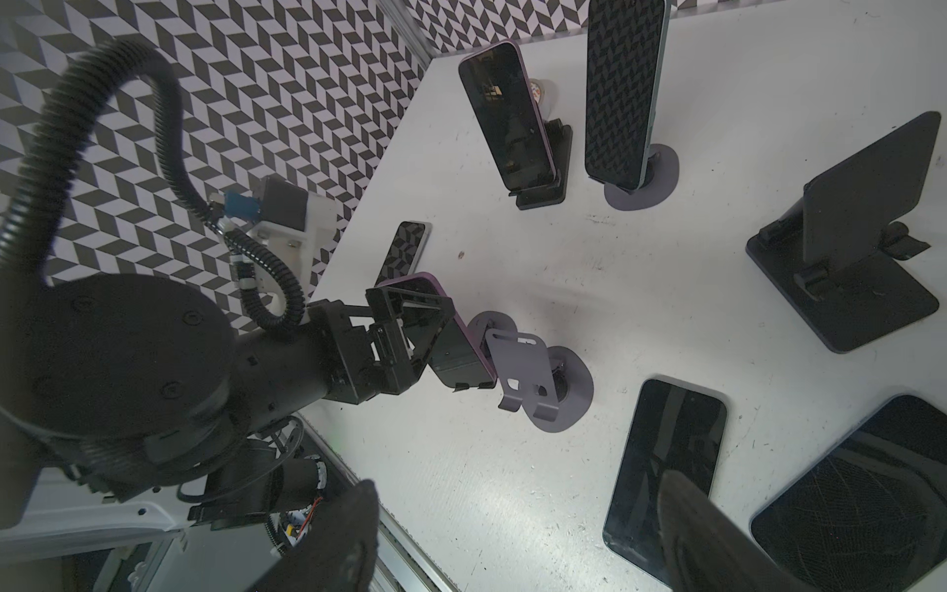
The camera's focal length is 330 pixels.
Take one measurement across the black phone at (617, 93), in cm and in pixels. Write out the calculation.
Real size ≈ 6.3 cm
Edge pixels: (586, 92), (656, 95)
Apparent size = √((656 - 586)² + (95 - 92)²) = 70 px
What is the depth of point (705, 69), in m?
0.392
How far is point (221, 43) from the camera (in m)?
0.499
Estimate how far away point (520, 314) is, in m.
0.406
